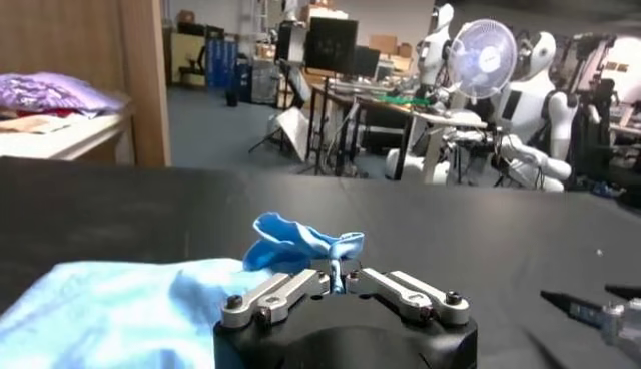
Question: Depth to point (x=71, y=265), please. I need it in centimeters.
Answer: 29.3 cm

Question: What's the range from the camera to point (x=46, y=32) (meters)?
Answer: 1.110 m

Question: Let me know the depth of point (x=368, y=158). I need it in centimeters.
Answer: 376.7 cm

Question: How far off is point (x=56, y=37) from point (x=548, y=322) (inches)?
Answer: 60.7 in

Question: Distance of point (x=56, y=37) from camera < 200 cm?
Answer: yes

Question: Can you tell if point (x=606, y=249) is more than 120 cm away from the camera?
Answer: no

